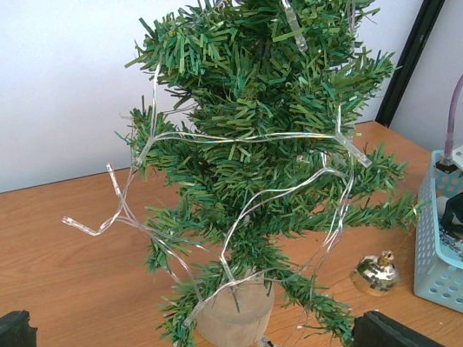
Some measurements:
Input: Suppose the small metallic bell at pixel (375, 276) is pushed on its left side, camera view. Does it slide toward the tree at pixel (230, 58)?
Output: no
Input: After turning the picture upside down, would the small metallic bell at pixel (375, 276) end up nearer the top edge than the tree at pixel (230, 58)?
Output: yes
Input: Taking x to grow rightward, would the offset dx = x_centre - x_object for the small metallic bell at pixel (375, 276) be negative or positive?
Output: negative
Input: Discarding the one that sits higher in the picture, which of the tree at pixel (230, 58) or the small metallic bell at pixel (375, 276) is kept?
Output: the small metallic bell
